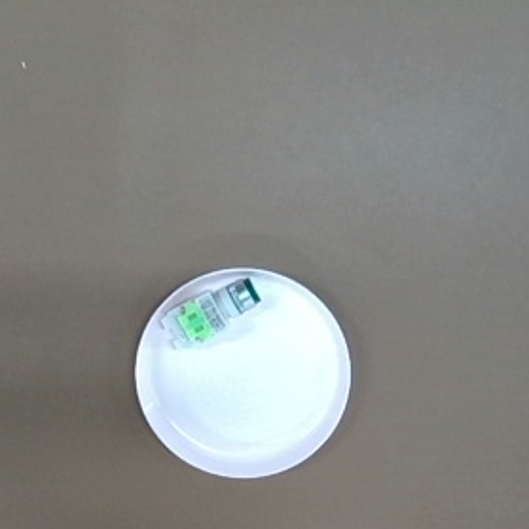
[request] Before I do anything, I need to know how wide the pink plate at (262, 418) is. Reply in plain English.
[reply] Best guess: 18.4 centimeters.
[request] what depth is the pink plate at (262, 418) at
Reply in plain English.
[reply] It's about 65.2 centimeters away.
